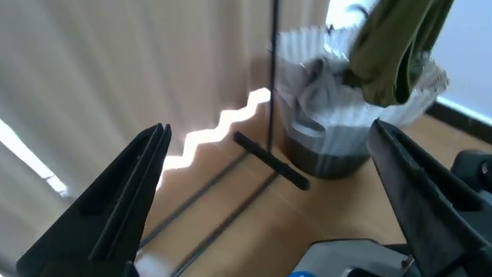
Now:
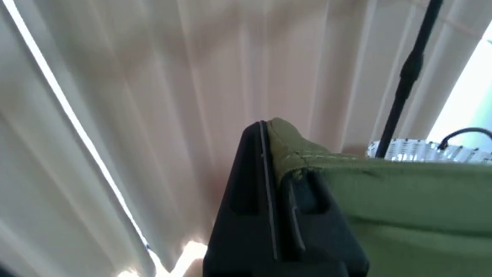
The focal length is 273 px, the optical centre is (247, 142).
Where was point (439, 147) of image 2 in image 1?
[327, 31]
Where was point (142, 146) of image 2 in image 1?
[14, 68]
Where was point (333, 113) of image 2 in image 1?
[228, 16]
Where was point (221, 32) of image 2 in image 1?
out of view
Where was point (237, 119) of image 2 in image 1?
[124, 25]
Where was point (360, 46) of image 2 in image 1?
out of view
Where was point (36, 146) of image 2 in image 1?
out of view
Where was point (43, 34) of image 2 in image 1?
out of view
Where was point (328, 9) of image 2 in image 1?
out of view
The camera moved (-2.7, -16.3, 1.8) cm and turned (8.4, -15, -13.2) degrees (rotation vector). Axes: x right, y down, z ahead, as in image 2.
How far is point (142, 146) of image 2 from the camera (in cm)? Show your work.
Same point in image 1: (14, 68)
Lens distortion: small
Without the rotation = (14, 68) rotated by (-8.4, 15, 13.2) degrees = (136, 83)
Shift in y = 83 − 146 = -63 px
Pixels from centre = 83 − 142 = -59 px
Depth = (focal length × move down − pixels from centre × move ahead) / shift = (273 × (-16.3) − (-59) × 1.8) / (-63) = (-4449.9 − (-106.2)) / (-63) = -4343.7 / (-63) = 68.9 cm
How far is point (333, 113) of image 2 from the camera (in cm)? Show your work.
Same point in image 1: (228, 16)
Lens distortion: small
Without the rotation = (228, 16) rotated by (-8.4, 15, 13.2) degrees = (323, 66)
Shift in y = 66 − 113 = -47 px
Pixels from centre = 66 − 142 = -76 px
Depth = (focal length × move down − pixels from centre × move ahead) / shift = (273 × (-16.3) − (-76) × 1.8) / (-47) = (-4449.9 − (-136.8)) / (-47) = -4313.1 / (-47) = 91.8 cm
